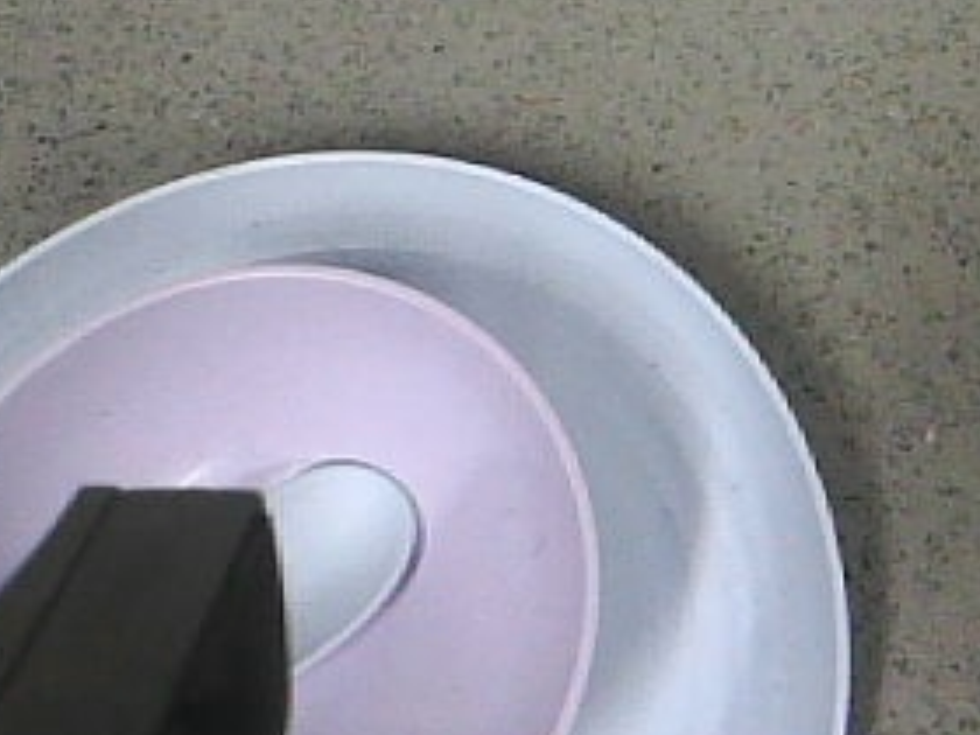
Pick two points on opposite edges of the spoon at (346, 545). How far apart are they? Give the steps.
True size ~ 3.7 cm
Edges: (333, 458), (360, 628)
Size in the image = sqrt((360 - 333)**2 + (628 - 458)**2) = 172 px
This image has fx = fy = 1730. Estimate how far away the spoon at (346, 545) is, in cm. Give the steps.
Depth = focal length * true size / size in the image = 1730 * 3.7 / 172 = 37.2 cm
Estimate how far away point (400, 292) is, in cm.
35.2
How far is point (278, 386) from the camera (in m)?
0.375
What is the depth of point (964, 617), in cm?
38.2
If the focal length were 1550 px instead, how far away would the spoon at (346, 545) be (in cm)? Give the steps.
Depth = focal length * true size / size in the image = 1550 * 3.7 / 172 = 33.3 cm
